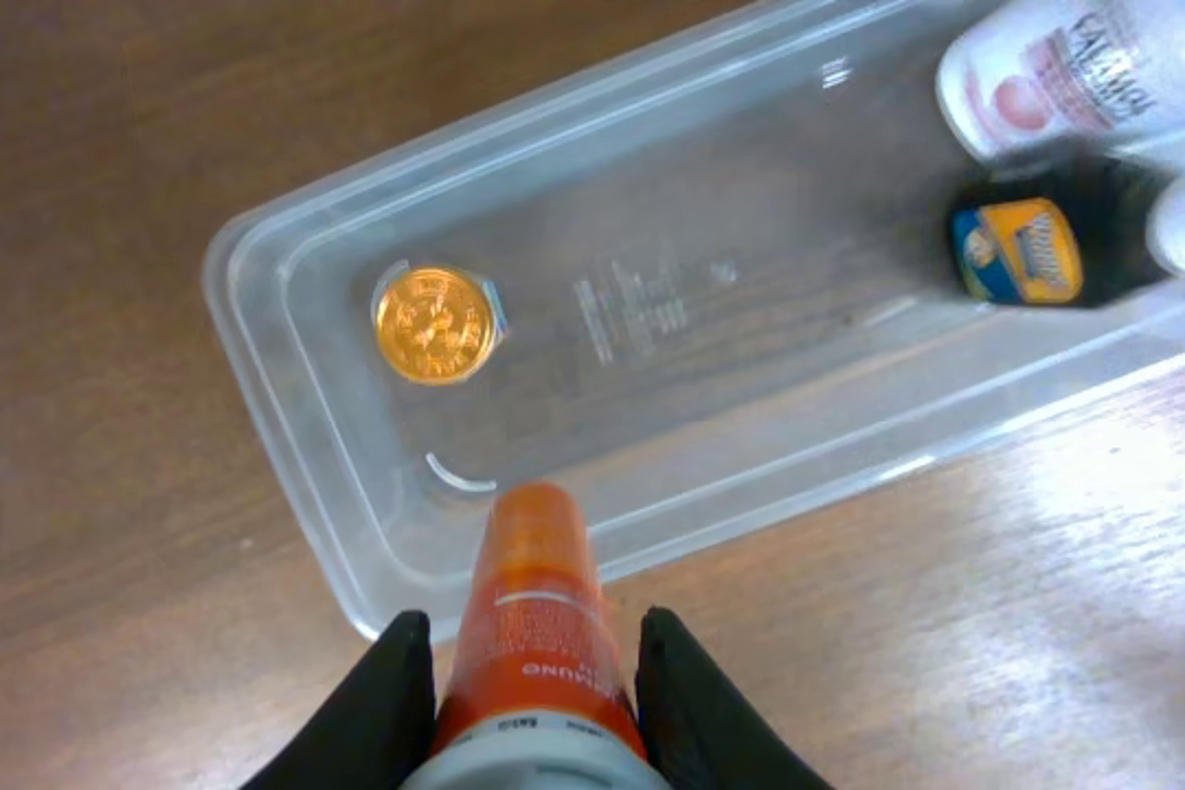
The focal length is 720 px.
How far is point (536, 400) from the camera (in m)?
0.299
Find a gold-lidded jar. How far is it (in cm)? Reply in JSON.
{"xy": [437, 317], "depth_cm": 23.8}
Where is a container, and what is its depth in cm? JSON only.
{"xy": [749, 363], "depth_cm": 29.7}
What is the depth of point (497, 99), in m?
0.284
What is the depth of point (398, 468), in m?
0.303
